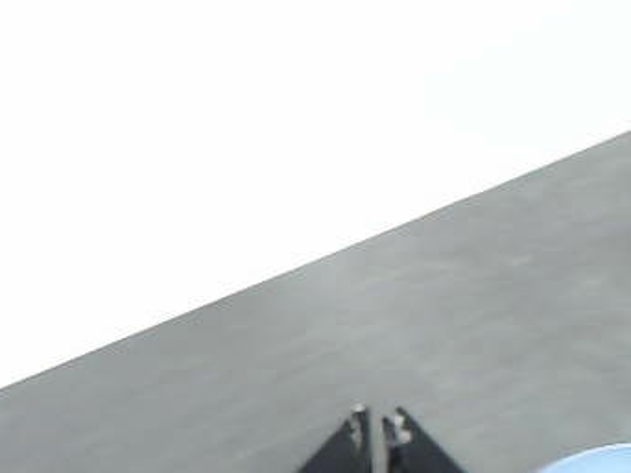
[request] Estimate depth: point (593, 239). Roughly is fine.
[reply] 0.75 m.
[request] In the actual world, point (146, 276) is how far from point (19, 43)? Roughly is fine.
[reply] 0.22 m.
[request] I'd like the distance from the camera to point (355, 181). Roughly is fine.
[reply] 0.80 m.
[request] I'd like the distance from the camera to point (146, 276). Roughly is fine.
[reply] 0.76 m.
